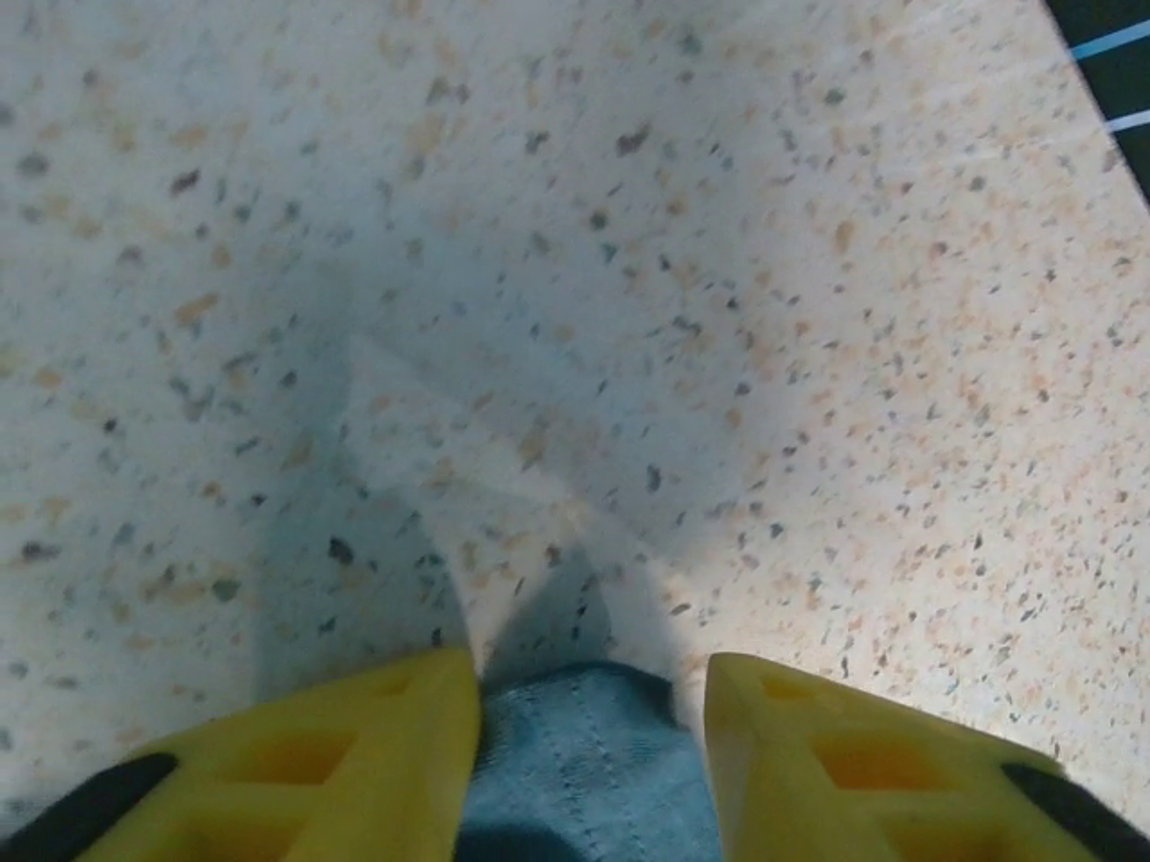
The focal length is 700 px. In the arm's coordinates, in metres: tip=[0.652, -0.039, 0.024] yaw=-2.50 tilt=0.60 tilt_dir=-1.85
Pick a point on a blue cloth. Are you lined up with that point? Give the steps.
Blue cloth: at (588, 773)
Going straight down, the gripper lands at: (572, 675)
Error right in the picture ≈ 0.001 m
Error up in the picture ≈ -0.015 m
Picture right, in the arm's axes = (cos(yaw), sin(yaw)) = (cos(-2.50), sin(-2.50)) = (-0.801, -0.598)
Picture up, in the arm's axes = (-sin(yaw), cos(yaw)) = (0.598, -0.801)
Move = error right × picture right + error up × picture up = 0.001 × (-0.801, -0.598) + (-0.015) × (0.598, -0.801) = (-0.010, 0.011) m
Target = tip + move = (0.652, -0.039) + (-0.010, 0.011) = (0.642, -0.028) m
Length of the move = √((-0.010)² + 0.011²) = 0.015 m
Lined up (within 0.02 m)? 0.015 < 0.02, so yes
